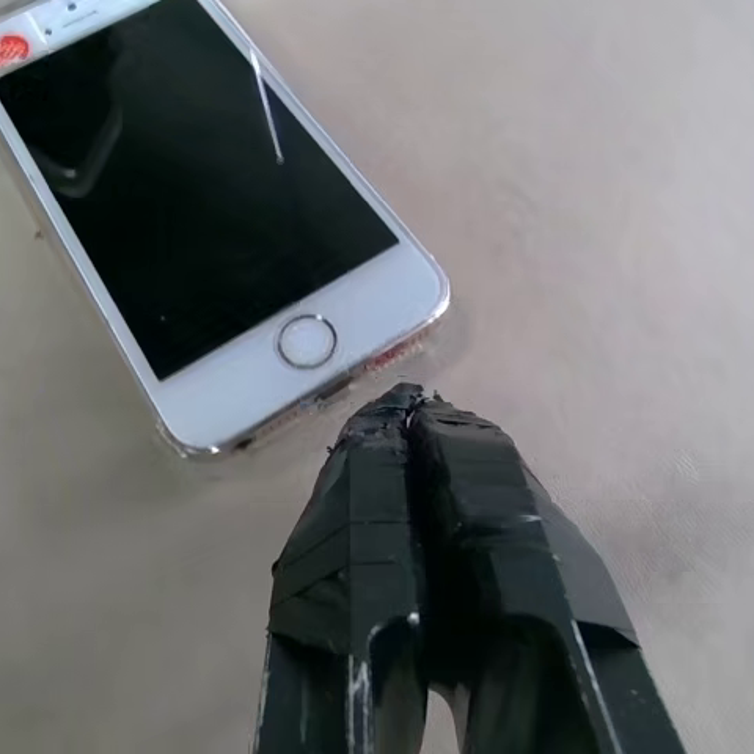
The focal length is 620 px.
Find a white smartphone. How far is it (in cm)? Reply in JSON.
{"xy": [247, 270], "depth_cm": 12.3}
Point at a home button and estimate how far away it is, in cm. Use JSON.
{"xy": [307, 344], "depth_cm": 11.8}
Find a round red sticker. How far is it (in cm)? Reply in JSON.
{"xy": [7, 51], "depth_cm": 14.6}
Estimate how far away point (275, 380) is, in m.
0.115
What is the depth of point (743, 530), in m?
0.112
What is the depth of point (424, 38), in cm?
15.9
